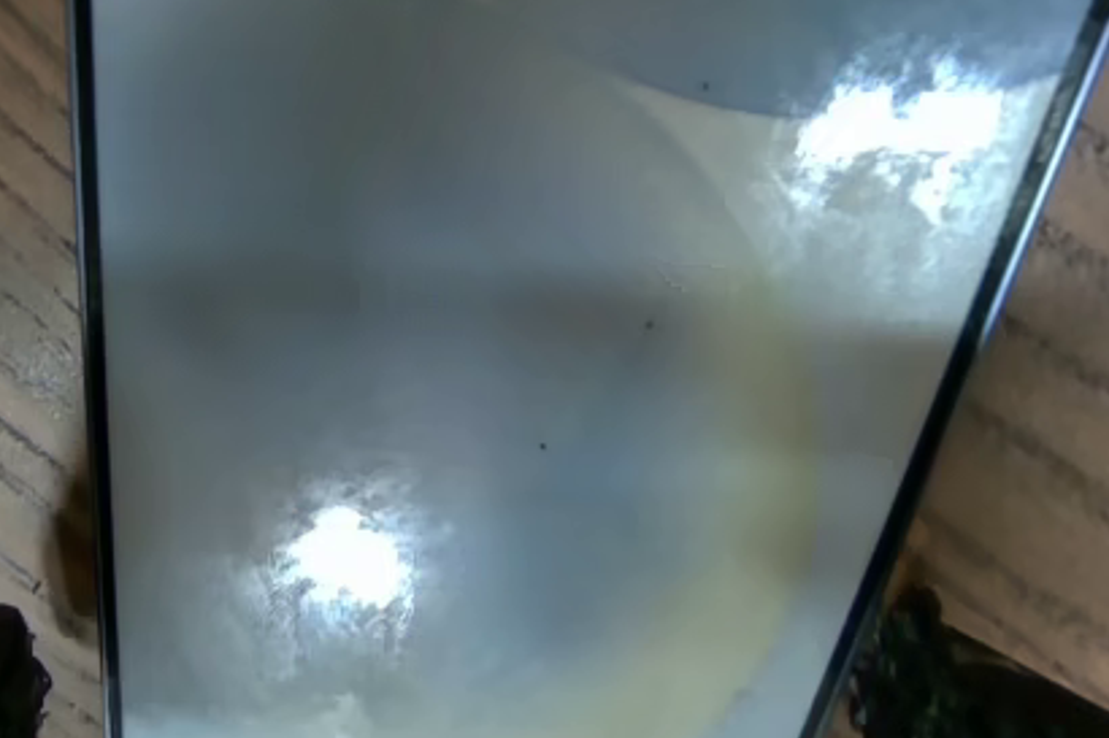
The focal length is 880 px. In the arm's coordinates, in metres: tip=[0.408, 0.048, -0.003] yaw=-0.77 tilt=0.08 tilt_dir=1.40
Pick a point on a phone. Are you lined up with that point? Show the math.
Phone: pixel (569, 139)
Spot straight below the gripper: (458, 658)
Error right in the picture ≈ 0.009 m
Error up in the picture ≈ 0.056 m
Picture right, in the arm's axes = (cos(yaw), sin(yaw)) = (cos(-0.77), sin(-0.77)) = (0.718, -0.696)
Picture up, in the arm's axes = (-sin(yaw), cos(yaw)) = (0.696, 0.718)
Move = error right × picture right + error up × picture up = 0.009 × (0.718, -0.696) + 0.056 × (0.696, 0.718) = (0.045, 0.034) m
New position = tip + move = (0.408, 0.048) + (0.045, 0.034) = (0.453, 0.082) m
Length of the move = √(0.045² + 0.034²) = 0.056 m
Lined up (within 0.02 m)? 0.056 ≥ 0.02, so no
